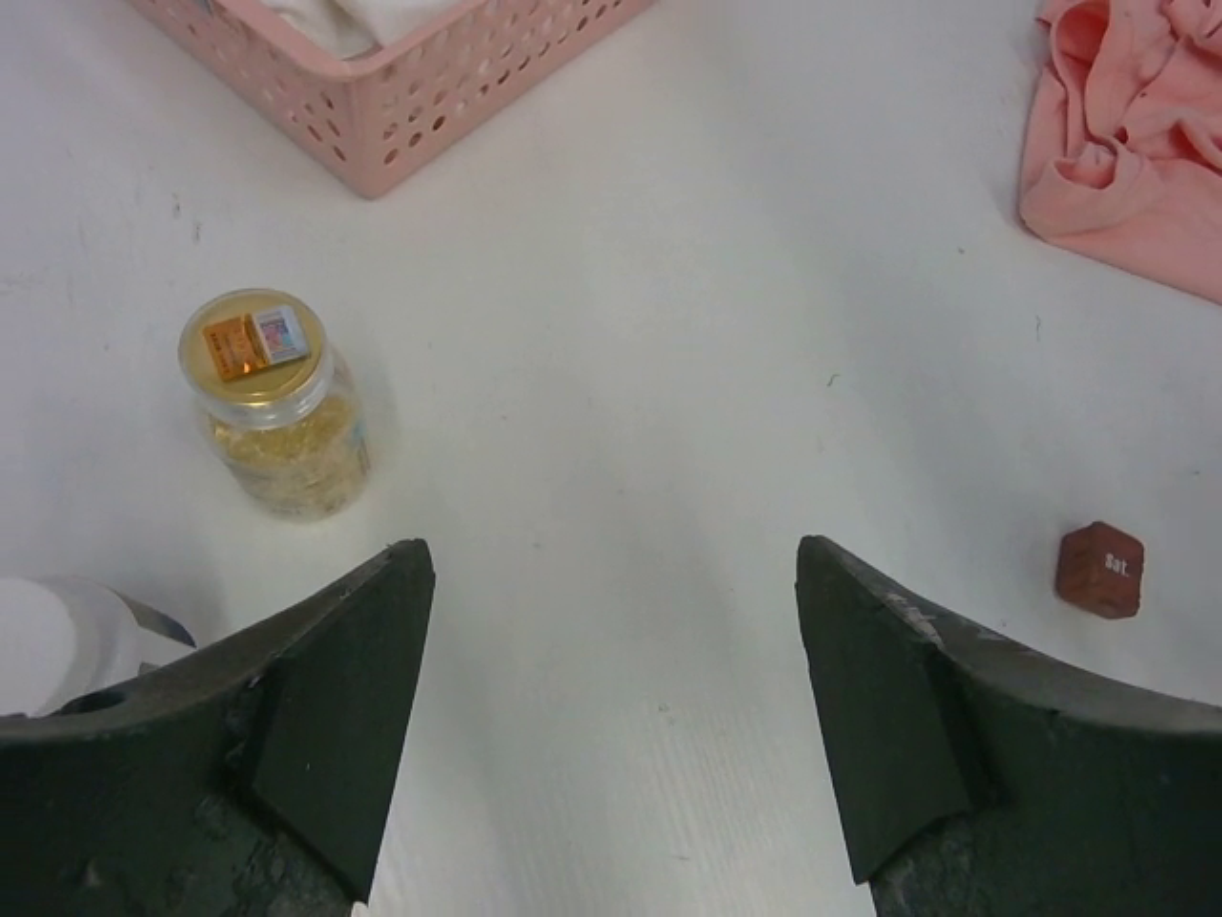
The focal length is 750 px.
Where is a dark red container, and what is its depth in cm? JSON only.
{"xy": [1102, 570], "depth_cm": 33.0}
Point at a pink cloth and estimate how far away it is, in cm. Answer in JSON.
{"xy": [1137, 134], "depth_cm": 43.0}
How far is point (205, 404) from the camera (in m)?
0.213
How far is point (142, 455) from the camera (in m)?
0.285
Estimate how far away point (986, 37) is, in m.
0.489
